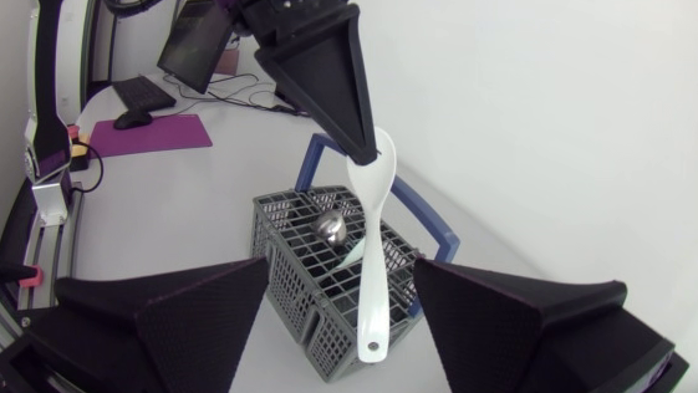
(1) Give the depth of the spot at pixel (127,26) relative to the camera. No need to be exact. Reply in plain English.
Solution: The spot at pixel (127,26) sits about 245 cm away.
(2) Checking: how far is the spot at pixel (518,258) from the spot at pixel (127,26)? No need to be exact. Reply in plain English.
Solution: Looks like 467 cm.
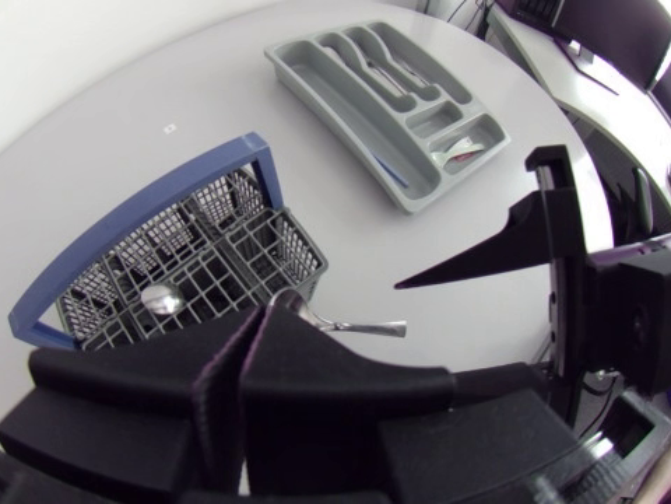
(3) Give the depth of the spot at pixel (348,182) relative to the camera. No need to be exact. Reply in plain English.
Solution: The spot at pixel (348,182) sits about 42 cm away.
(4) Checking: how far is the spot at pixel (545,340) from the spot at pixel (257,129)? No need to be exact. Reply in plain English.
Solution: Looks like 54 cm.
